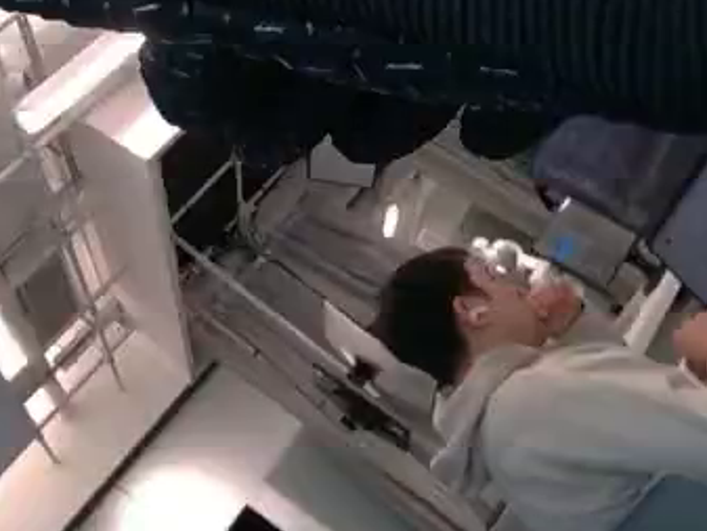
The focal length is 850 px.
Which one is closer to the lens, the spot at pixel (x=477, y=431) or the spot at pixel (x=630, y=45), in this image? The spot at pixel (x=630, y=45).
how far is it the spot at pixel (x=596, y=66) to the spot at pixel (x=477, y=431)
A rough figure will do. 1139 mm.
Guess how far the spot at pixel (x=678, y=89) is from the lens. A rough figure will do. 64 mm.
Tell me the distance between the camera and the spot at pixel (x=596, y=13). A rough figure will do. 63 mm.
